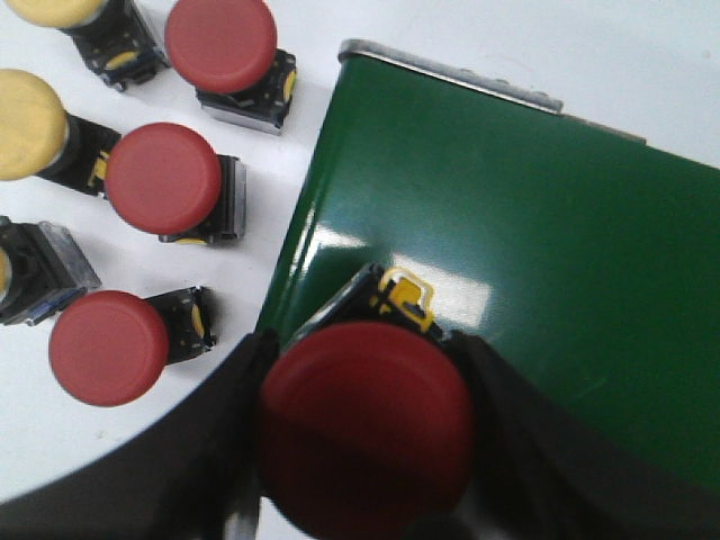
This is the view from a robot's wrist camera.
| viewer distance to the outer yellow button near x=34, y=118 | 18.5 centimetres. |
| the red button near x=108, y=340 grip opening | 3.7 centimetres. |
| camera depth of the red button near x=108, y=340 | 18.1 centimetres. |
